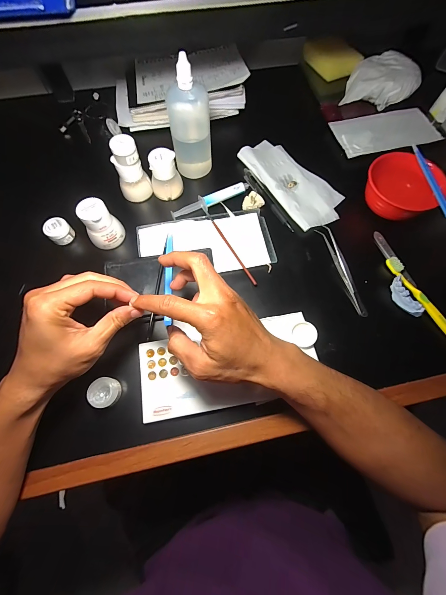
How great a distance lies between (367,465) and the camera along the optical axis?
23.8 centimetres

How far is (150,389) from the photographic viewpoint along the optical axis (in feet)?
0.980

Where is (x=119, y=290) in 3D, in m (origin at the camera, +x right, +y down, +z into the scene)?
(-0.105, -0.007, 0.253)

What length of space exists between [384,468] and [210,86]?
0.611 m

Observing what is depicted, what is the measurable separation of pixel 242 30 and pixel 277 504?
89.9 cm

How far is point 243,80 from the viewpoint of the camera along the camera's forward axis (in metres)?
0.445

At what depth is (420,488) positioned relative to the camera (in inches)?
9.02

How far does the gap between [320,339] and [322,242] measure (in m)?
0.155

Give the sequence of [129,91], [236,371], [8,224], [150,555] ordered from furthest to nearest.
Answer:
[8,224] > [129,91] > [150,555] > [236,371]

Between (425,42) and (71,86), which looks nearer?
(71,86)

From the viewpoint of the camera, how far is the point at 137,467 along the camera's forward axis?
0.276 m

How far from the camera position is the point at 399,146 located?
1.440ft

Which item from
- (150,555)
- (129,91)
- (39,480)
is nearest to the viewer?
(39,480)

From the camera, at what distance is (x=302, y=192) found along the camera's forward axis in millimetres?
422

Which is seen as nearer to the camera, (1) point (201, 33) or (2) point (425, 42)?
(1) point (201, 33)

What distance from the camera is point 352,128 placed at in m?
0.467

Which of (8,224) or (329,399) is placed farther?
(8,224)

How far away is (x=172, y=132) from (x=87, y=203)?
0.167 metres

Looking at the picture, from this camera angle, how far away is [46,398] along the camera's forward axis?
0.793ft

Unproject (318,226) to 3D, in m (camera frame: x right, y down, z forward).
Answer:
(0.149, -0.110, 0.390)

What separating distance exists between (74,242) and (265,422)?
37.9cm

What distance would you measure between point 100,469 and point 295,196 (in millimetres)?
460

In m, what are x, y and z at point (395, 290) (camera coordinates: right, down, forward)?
(0.239, -0.010, 0.347)
